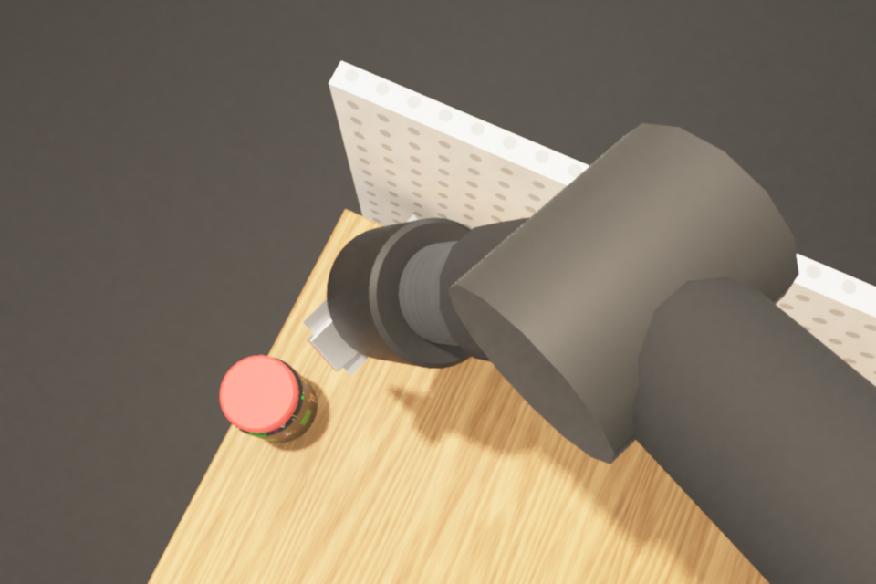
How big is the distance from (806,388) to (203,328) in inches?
49.39

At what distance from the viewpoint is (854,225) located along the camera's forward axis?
1.40 m

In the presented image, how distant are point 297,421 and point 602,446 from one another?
0.39 metres

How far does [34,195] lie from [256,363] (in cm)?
105.6

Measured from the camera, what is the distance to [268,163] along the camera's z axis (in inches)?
56.05

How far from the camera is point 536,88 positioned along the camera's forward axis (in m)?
1.47

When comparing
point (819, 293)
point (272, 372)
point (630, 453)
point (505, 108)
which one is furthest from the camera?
point (505, 108)

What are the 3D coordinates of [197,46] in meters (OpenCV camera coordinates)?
(-0.463, -0.472, 1.484)

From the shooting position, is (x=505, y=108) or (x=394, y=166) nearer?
(x=394, y=166)

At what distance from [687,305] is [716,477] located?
4.7 centimetres

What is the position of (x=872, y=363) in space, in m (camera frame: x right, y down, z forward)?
(0.333, 0.055, 0.590)

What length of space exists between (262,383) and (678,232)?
406 mm

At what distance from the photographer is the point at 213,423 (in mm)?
1303

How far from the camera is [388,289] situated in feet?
1.14

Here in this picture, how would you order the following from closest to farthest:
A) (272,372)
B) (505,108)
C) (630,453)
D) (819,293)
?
1. (819,293)
2. (272,372)
3. (630,453)
4. (505,108)

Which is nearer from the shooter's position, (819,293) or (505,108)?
(819,293)

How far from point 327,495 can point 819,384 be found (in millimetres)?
505

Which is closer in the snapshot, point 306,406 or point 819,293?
point 819,293

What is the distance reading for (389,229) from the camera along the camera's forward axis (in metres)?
0.37

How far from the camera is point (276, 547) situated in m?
0.63

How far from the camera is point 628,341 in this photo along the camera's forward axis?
0.21 m

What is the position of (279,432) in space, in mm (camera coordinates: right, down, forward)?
(-119, 106, 579)

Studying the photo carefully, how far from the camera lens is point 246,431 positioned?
57.4 centimetres
